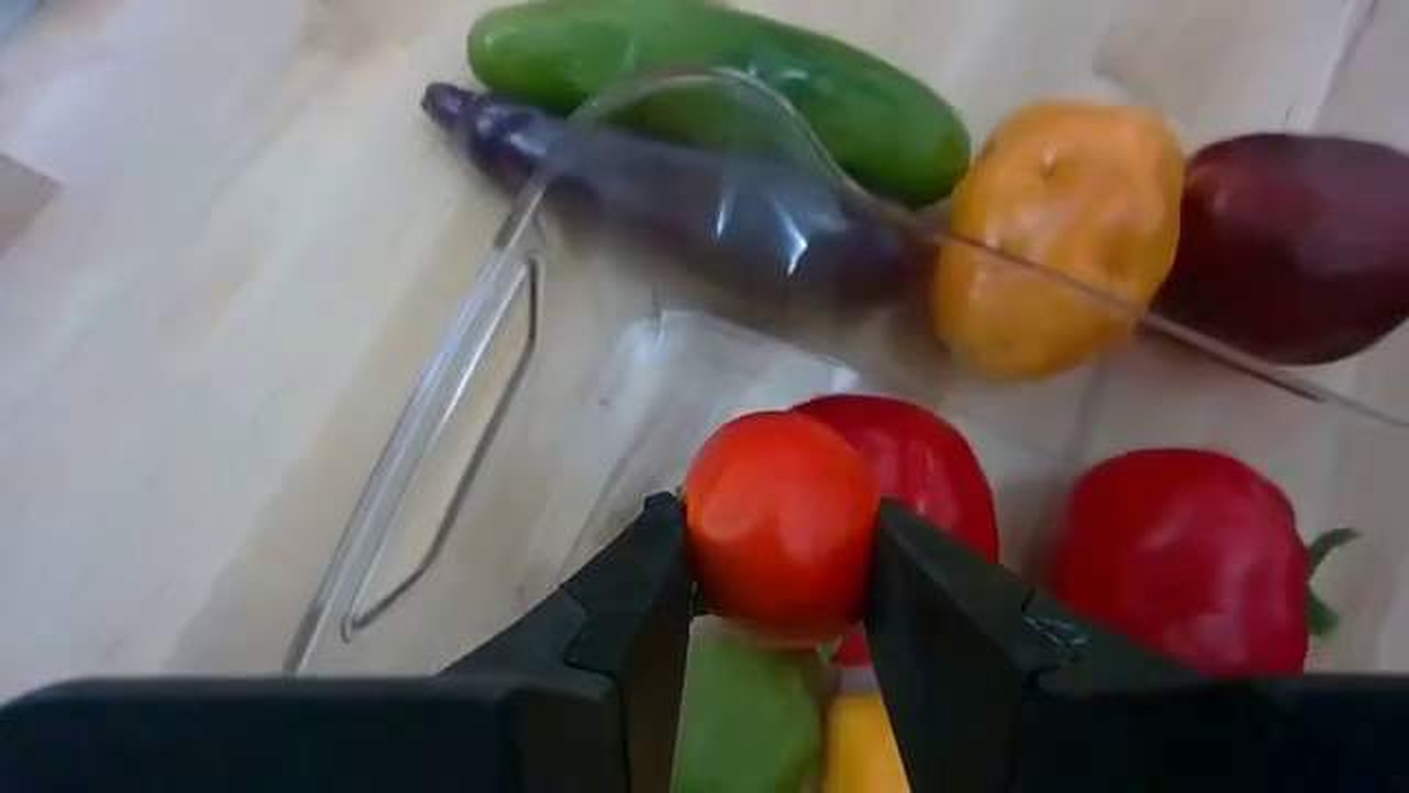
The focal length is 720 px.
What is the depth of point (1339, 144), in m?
0.210
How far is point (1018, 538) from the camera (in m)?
0.234
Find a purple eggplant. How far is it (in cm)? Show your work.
Location: (765, 221)
Opposite edges: (465, 150), (928, 266)
Size in pixels = √((928 − 465)² + (266 − 150)²) = 477 px
Actual size ≈ 15.0 cm
Distance from the camera = focal length × actual size / size in pixels = 720 × 15.0 / 477 = 22.6 cm
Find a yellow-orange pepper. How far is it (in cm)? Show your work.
Location: (1068, 190)
Opposite edges: (1030, 377), (1091, 102)
Size in pixels = √((1091 − 1030)² + (377 − 102)²) = 282 px
Actual size ≈ 8.2 cm
Distance from the camera = focal length × actual size / size in pixels = 720 × 8.2 / 282 = 20.9 cm
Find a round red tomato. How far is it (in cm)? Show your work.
Location: (780, 485)
Opposite edges: (781, 413), (781, 642)
Size in pixels = 642 − 413 = 229 px
Actual size ≈ 3.2 cm
Distance from the camera = focal length × actual size / size in pixels = 720 × 3.2 / 229 = 10.1 cm
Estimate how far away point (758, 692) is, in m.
0.176
